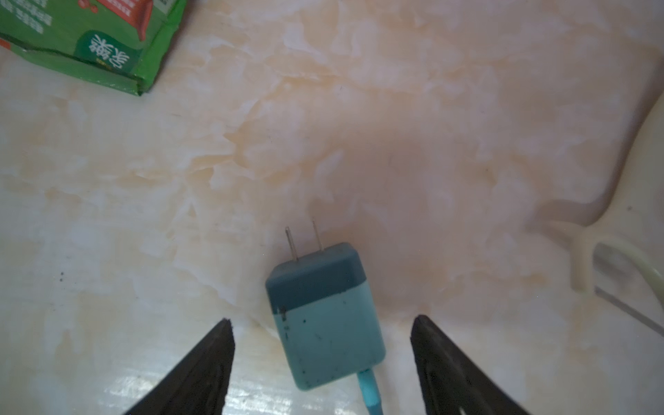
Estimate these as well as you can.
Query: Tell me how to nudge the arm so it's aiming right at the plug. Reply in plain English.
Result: Just 0.1 inches to the right and 0.2 inches up.
